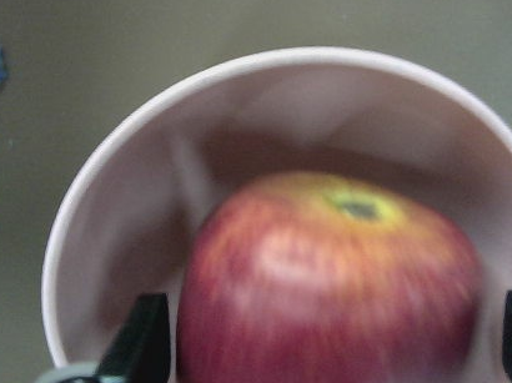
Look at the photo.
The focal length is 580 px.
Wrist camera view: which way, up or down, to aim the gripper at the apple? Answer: up
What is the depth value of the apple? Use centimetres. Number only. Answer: 12.5
